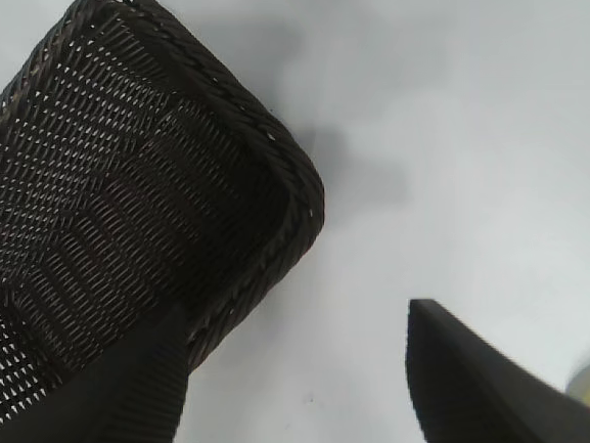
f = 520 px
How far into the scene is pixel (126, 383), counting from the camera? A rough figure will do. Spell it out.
Nine centimetres.
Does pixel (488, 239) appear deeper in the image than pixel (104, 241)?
No.
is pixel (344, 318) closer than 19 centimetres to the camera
No.
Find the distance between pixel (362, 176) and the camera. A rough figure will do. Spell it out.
Thirty-two centimetres.
